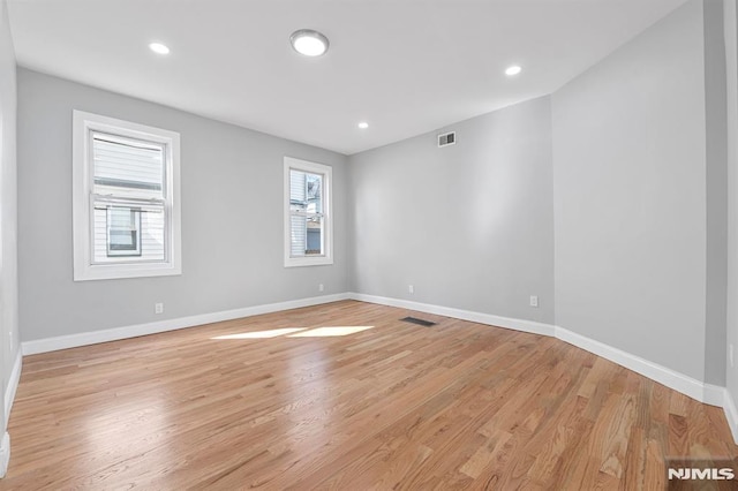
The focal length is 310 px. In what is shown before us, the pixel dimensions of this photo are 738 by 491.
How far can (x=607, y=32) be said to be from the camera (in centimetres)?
246

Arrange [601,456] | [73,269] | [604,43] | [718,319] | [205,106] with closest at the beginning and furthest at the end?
[601,456] → [718,319] → [604,43] → [73,269] → [205,106]

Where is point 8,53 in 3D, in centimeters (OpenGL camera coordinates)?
(-259, 138, -219)

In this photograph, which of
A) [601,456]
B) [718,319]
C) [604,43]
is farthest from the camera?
[604,43]

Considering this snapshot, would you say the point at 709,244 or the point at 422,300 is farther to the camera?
the point at 422,300

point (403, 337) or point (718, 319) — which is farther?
point (403, 337)

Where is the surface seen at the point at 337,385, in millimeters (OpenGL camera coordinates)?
(-239, -1058, -2307)

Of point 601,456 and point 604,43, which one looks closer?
point 601,456

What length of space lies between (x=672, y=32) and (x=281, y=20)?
9.55 ft

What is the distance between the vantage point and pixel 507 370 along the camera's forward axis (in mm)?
2562

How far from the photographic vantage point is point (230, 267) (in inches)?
173

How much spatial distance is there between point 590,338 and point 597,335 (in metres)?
0.09

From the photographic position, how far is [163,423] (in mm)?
1826

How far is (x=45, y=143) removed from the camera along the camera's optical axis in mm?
3039

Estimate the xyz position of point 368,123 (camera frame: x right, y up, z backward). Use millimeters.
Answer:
(-8, 1743, -4375)

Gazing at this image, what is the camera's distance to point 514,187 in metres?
3.75

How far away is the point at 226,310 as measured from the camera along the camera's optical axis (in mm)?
4332

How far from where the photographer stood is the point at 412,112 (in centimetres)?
398

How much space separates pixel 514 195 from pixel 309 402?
3.23m

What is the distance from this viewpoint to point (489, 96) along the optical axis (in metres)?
3.53

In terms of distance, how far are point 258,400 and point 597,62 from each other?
410cm

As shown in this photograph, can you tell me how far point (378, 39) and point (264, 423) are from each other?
9.63 ft

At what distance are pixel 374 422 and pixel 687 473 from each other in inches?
58.9
